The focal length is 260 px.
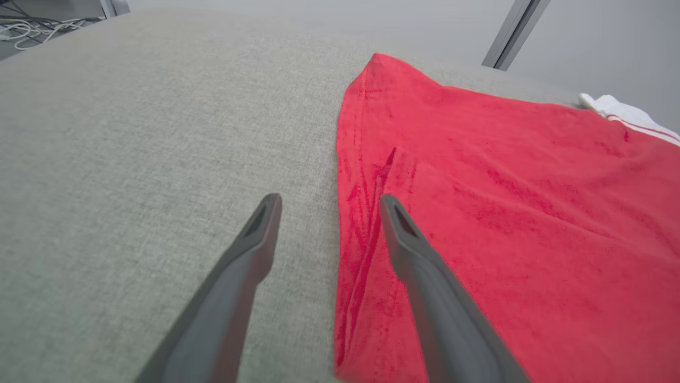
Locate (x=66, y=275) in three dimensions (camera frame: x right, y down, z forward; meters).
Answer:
(-0.121, 0.040, 0.109)

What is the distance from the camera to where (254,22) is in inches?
12.81

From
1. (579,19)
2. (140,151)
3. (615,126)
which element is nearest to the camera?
(140,151)

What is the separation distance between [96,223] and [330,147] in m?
0.13

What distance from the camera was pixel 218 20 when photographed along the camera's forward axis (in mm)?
319

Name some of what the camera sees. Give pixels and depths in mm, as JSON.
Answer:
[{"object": "red hem", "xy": [366, 223], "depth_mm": 136}]

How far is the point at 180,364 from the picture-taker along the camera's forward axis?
54 millimetres

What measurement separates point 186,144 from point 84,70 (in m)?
0.14

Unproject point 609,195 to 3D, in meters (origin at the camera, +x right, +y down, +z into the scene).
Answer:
(0.190, 0.008, 0.173)

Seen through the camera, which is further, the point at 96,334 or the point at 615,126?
the point at 615,126

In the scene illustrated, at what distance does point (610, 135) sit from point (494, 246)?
18.7 cm

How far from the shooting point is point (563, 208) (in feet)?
0.52

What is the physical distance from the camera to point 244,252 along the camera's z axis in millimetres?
78

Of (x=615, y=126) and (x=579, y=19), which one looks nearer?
(x=615, y=126)

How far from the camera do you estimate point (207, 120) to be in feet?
0.58

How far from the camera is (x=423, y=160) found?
0.568ft

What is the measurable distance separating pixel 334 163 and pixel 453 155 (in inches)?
3.37

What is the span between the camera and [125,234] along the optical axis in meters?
0.12
